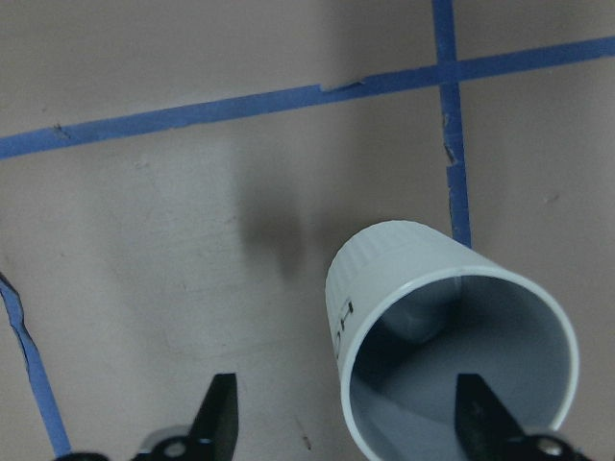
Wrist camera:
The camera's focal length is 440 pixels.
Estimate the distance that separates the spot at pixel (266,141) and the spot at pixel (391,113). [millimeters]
64
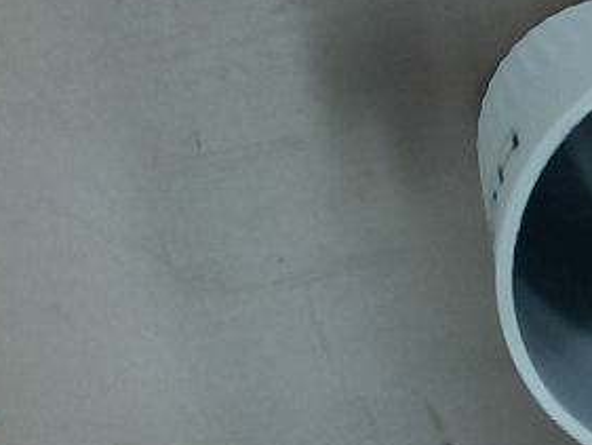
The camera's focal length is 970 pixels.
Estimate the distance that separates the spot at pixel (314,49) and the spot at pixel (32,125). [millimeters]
78
